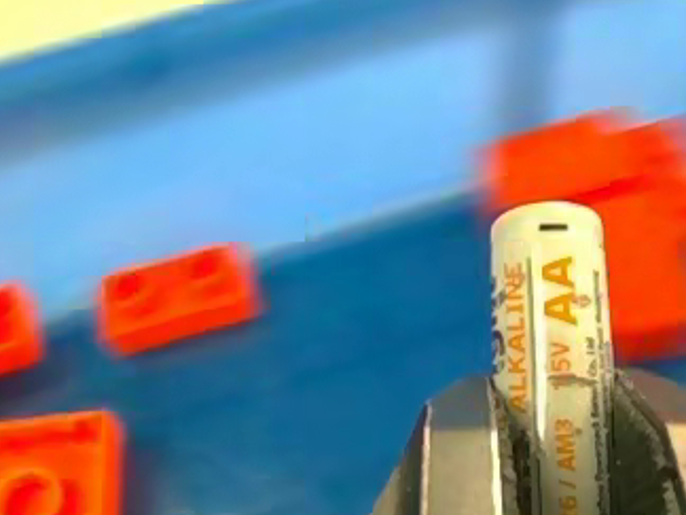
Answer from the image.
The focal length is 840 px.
The point at (x=680, y=446) sits 2.7 inches from the camera.
The point at (x=629, y=111) appears at a camera distance of 7.0 inches.
A straight line from the point at (x=28, y=494) to the point at (x=375, y=149) would be 3.9 inches long.
Seen from the camera, the point at (x=28, y=244) lies at a depth of 7.1 inches.
